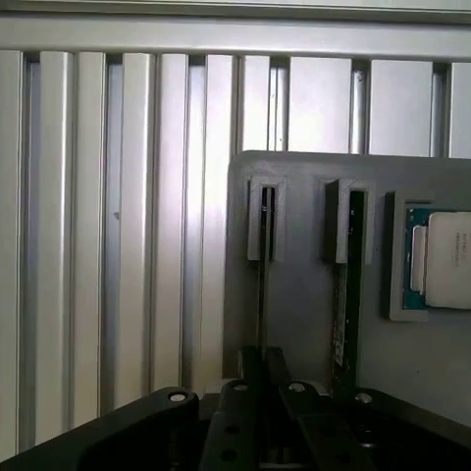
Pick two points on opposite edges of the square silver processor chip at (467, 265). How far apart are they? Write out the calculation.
True span ≈ 4.3 cm
Endpoints: (466, 308), (470, 212)
Span in pixels = √((470 - 466)² + (308 - 212)²) = 96 px
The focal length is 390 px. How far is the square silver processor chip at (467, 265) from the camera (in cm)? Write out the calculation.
Distance from the camera = focal length · true span / span in pixels = 390 · 4.3 / 96 = 17.5 cm
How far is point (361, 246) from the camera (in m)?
0.156
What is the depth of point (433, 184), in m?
0.182
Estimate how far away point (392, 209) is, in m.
0.175
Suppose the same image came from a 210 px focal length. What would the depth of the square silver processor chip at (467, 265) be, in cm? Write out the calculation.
Distance from the camera = focal length · true span / span in pixels = 210 · 4.3 / 96 = 9.4 cm
